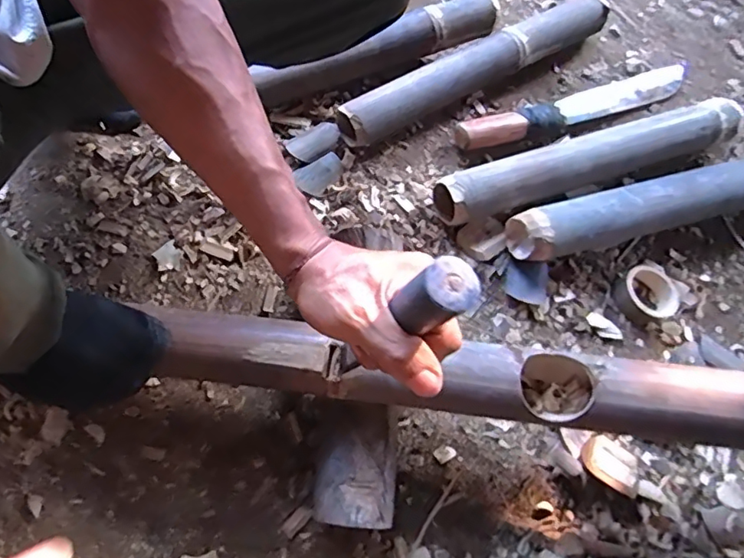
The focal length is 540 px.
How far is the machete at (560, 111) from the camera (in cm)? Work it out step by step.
Opposite edges: (455, 144), (681, 83)
Real size ≈ 29.3 cm
Apparent size = √((681 - 455)² + (144 - 83)²) = 234 px
Depth = focal length · real size / apparent size = 540 · 29.3 / 234 = 67.6 cm
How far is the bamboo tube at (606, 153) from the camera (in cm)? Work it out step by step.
Opposite edges: (435, 209), (743, 111)
Real size ≈ 37.4 cm
Apparent size = √((743 - 435)² + (209 - 111)²) = 323 px
Depth = focal length · real size / apparent size = 540 · 37.4 / 323 = 62.5 cm
